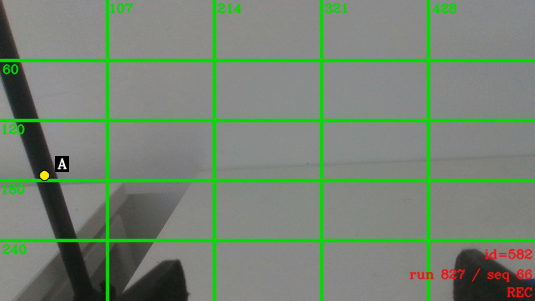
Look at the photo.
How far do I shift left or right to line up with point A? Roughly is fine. Left 260 mm
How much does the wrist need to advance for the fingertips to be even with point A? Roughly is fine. 299 mm
